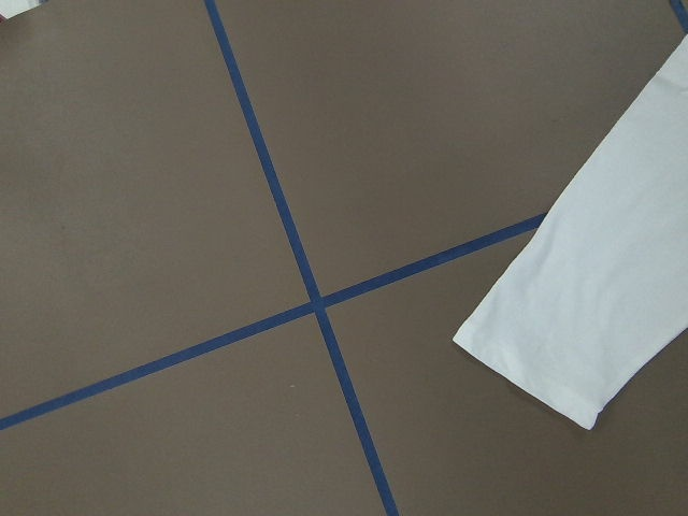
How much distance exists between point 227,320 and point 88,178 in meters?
0.201

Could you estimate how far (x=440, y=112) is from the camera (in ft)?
1.511

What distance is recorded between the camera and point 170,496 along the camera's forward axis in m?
0.445

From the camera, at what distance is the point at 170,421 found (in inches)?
17.82

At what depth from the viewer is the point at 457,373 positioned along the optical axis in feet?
1.412

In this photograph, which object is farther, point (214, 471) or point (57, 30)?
point (57, 30)

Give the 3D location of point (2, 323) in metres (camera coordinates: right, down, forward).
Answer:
(-0.331, 0.060, 0.483)

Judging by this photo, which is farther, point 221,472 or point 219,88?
point 219,88

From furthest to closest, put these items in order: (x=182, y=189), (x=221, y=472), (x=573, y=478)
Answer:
(x=182, y=189) > (x=221, y=472) > (x=573, y=478)

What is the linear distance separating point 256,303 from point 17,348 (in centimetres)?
23.8

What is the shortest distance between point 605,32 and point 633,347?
28.2cm

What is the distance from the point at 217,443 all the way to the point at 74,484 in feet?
0.461

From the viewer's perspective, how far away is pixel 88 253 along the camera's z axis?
48.2cm

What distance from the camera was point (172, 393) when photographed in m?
0.456

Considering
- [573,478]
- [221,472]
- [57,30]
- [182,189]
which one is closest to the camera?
[573,478]

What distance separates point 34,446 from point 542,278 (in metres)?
0.487

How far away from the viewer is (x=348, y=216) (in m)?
0.458

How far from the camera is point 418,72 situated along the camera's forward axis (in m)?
0.467

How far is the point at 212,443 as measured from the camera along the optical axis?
0.446 meters

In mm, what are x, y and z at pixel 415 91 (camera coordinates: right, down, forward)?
(66, -157, 466)

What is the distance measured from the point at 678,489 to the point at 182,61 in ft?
1.916

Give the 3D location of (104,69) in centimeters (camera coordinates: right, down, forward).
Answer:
(-24.3, -19.4, 50.5)

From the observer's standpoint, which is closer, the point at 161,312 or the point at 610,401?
the point at 610,401
